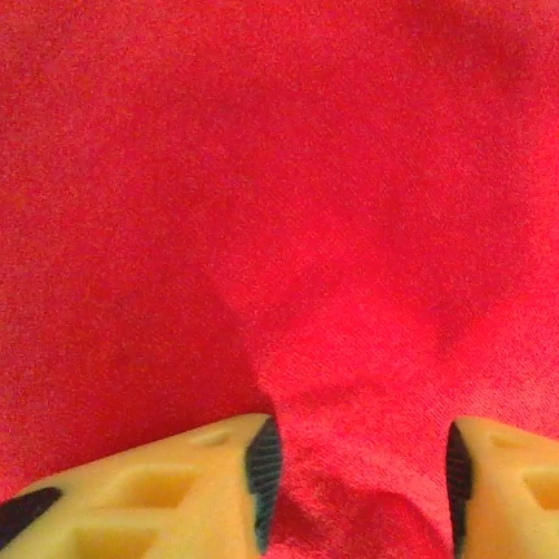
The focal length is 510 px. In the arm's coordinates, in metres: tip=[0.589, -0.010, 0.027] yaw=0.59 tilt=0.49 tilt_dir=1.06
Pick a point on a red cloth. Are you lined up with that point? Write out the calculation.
Red cloth: pixel (361, 190)
Spot straight below the gripper: (347, 423)
Gap right in the picture ≈ 0.006 m
Gap up in the picture ≈ 0.044 m
Picture right, in the arm's axes = (cos(yaw), sin(yaw)) = (cos(0.59), sin(0.59)) = (0.831, 0.556)
Picture up, in the arm's axes = (-sin(yaw), cos(yaw)) = (-0.556, 0.831)
Move = gap right × picture right + gap up × picture up = 0.006 × (0.831, 0.556) + 0.044 × (-0.556, 0.831) = (-0.019, 0.040) m
Target = tip + move = (0.589, -0.010) + (-0.019, 0.040) = (0.570, 0.030) m
Length of the move = √((-0.019)² + 0.040²) = 0.044 m
Lined up (within 0.02 m)? 0.044 ≥ 0.02, so no
